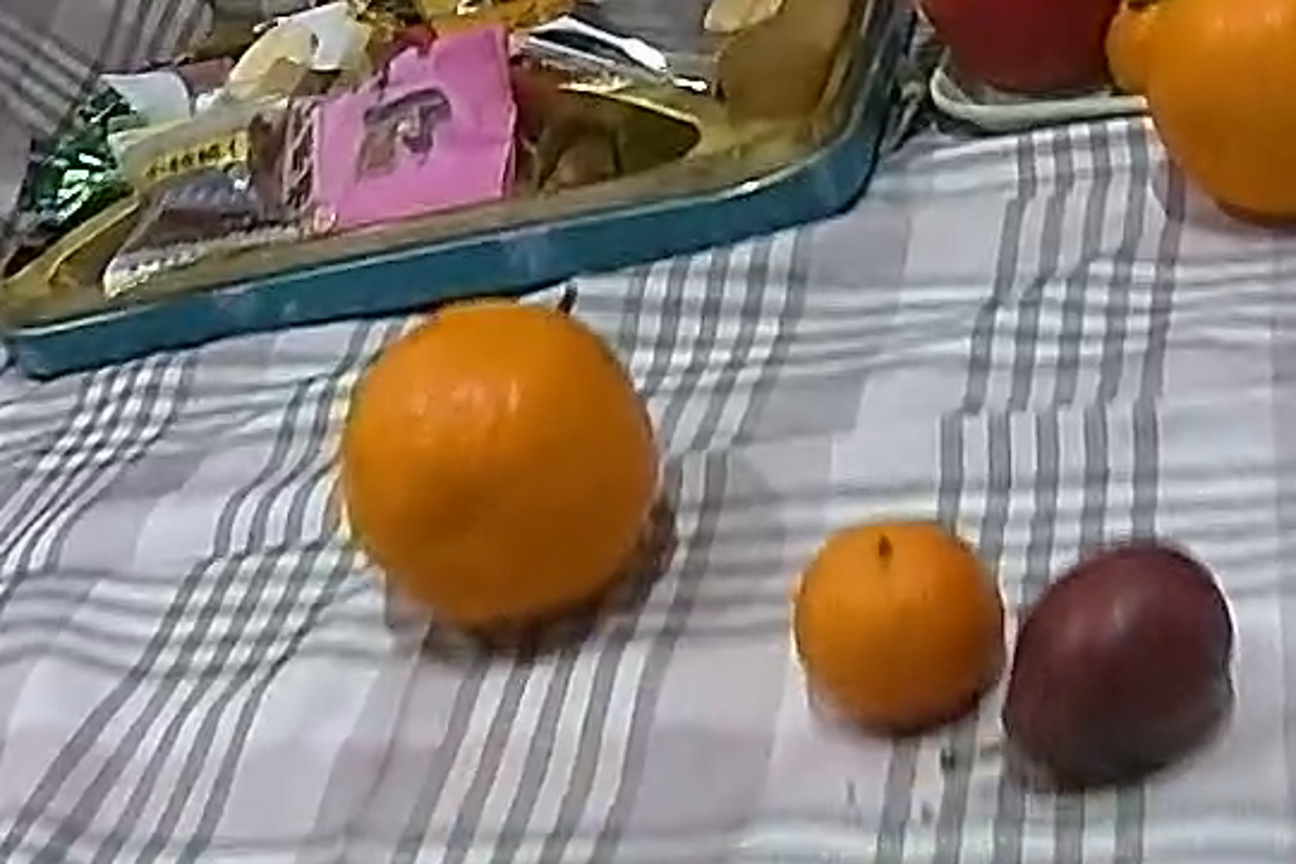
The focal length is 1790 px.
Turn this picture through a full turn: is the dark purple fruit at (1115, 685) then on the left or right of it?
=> right
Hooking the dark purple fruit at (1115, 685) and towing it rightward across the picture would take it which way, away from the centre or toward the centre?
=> away from the centre
